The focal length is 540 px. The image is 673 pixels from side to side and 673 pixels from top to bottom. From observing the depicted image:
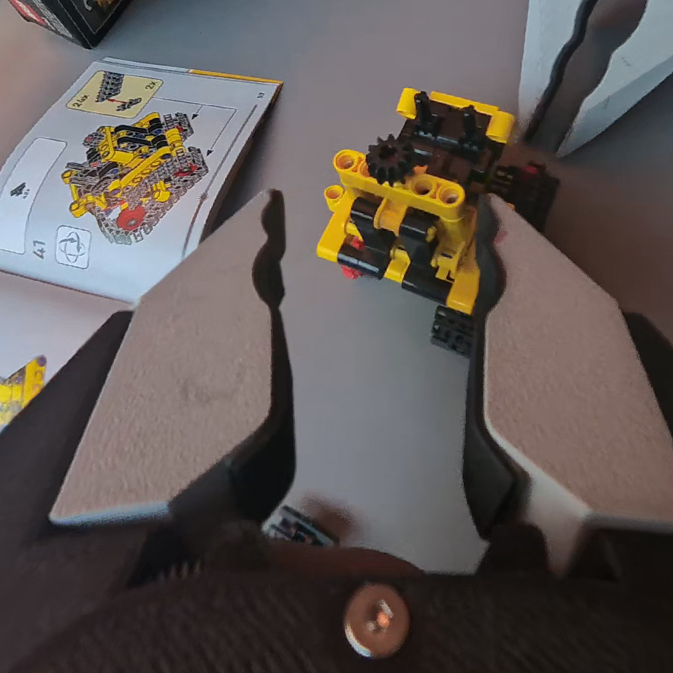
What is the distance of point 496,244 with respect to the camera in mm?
106

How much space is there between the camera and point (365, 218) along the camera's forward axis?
0.151 metres

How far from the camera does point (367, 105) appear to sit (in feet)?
0.753

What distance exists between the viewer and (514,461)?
7.0cm

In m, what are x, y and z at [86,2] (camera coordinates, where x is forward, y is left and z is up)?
(0.251, 0.122, 0.164)

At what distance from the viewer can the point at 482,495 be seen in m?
0.079

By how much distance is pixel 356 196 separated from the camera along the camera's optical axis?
156mm

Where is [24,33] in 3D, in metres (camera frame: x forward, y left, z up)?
(0.284, 0.168, 0.166)

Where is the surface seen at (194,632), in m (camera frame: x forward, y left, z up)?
(0.056, 0.012, -0.026)

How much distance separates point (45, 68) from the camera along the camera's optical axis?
10.81 inches

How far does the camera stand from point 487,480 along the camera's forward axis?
0.075 metres

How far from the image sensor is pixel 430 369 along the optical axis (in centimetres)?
19.8
